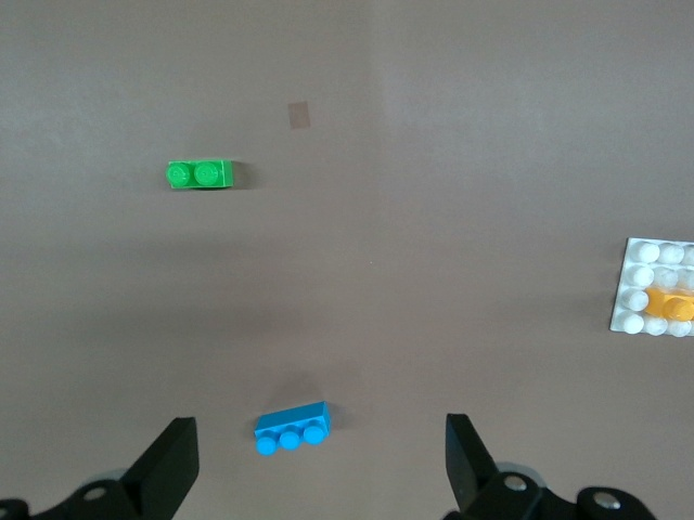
### Would the gripper have to move left or right to meet the blue brick at x=285, y=428?
Left

### Am I supposed to move up or down in my camera frame to point at the blue brick at x=285, y=428?
Down

### Give the along-axis distance from the fingertip plane to the blue brick at x=285, y=428.
14.7 inches

